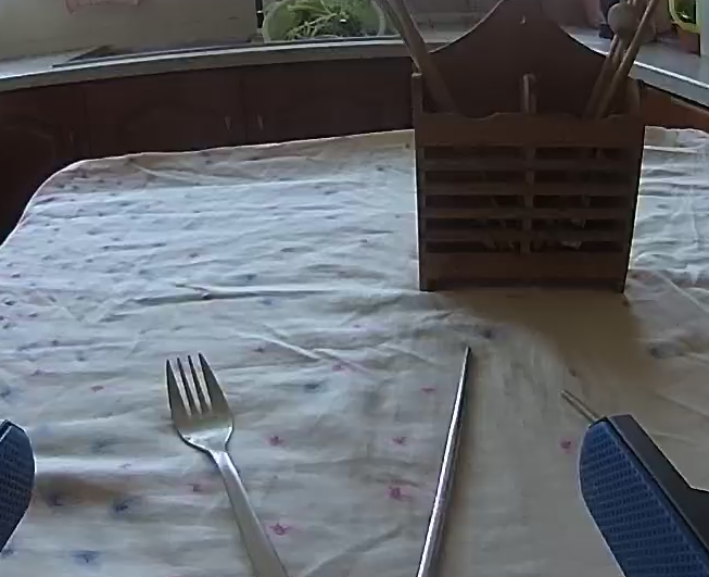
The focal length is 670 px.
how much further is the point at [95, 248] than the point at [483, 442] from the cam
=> 0.217m.
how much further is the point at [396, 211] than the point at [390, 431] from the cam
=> 0.257m.
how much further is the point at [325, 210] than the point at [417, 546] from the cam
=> 0.329m.
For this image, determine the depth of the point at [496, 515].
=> 0.255m.
